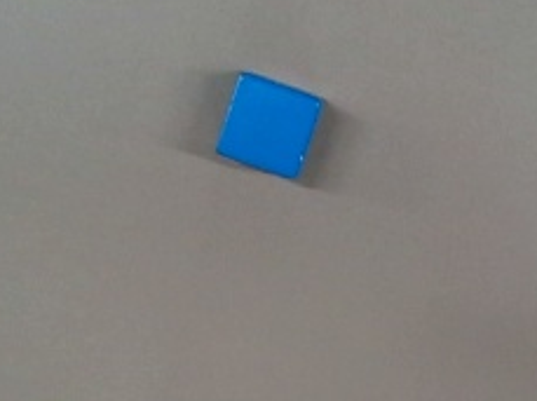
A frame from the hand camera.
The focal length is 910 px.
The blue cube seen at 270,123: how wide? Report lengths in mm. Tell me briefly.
About 54 mm across.
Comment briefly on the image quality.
Slightly soft and grainy, with dull lighting.
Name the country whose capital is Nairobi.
Nairobi is the capital of Kenya.
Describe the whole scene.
A single blue block with a square top sits on a plain grey-brown surface. It is turned at a slight angle and casts soft shadows to its left and right. Nothing else is on the surface.
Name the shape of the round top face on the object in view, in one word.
Square
